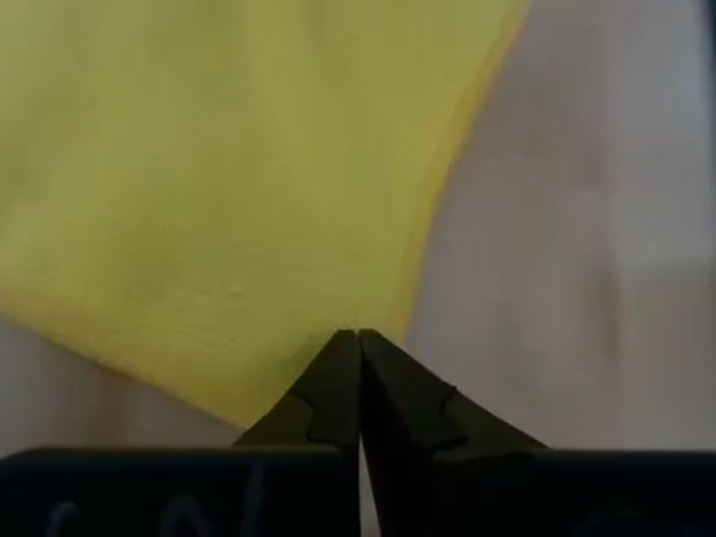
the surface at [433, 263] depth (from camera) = 13.2 centimetres
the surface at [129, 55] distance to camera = 10.5 centimetres
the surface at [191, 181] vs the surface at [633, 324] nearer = The surface at [191, 181]
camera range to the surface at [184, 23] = 11.1 centimetres
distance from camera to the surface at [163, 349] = 9.9 centimetres
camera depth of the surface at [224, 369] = 10.4 centimetres
